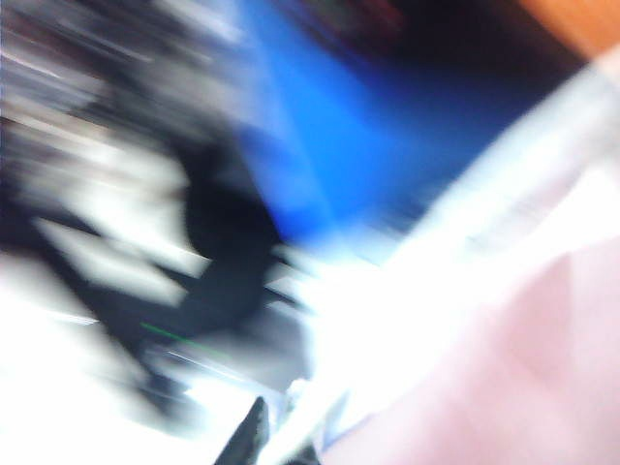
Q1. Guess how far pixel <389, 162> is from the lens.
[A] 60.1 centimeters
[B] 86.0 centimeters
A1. [A]

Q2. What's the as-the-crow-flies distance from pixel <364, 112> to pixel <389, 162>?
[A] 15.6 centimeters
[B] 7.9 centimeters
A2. [B]

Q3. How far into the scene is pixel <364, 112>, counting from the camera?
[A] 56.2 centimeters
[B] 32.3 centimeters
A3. [A]

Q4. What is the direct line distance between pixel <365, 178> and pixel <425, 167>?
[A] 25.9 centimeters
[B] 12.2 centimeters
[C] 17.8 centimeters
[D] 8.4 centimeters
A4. [D]

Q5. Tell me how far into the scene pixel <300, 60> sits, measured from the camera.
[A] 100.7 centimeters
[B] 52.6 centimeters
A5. [B]

